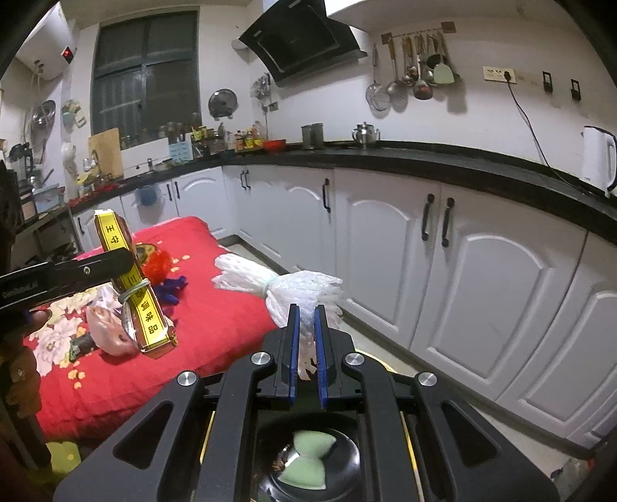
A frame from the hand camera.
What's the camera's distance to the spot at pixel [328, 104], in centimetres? It's roughly 134.6 cm from the lens.
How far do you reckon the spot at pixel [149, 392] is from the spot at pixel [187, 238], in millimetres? Somewhere around 461 mm.
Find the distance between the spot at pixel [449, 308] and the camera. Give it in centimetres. Depth: 57.6 cm.
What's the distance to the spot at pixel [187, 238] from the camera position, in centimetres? It's about 59.4 cm away.
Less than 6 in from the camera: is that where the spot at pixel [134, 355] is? No
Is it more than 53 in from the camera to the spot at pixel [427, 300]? No
